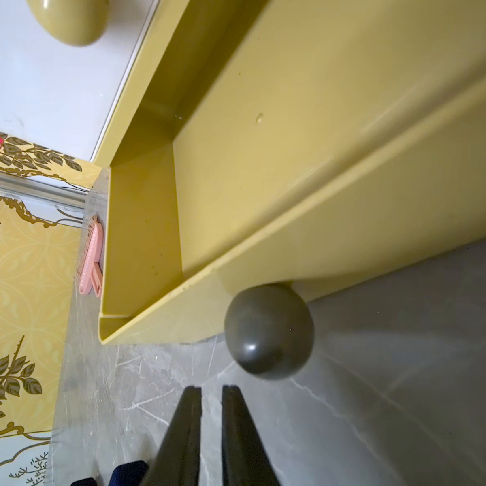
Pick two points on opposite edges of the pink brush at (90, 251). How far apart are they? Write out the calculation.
True span: about 13.9 cm
Edge pixels: (89, 293), (91, 218)
Span in pixels = sqrt((91 - 89)^2 + (293 - 218)^2) = 75 px
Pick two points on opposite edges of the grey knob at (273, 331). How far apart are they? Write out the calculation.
True span: about 2.7 cm
Edge pixels: (225, 336), (313, 328)
Span in pixels = sqrt((313 - 225)^2 + (336 - 328)^2) = 88 px
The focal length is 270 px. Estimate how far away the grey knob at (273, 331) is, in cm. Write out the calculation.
Distance = focal length * true span / span in pixels = 270 * 2.7 / 88 = 8.3 cm
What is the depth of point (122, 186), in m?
0.19
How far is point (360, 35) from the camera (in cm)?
10.1
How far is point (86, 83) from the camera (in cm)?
13.3
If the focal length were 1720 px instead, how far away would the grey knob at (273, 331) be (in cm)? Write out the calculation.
Distance = focal length * true span / span in pixels = 1720 * 2.7 / 88 = 52.8 cm
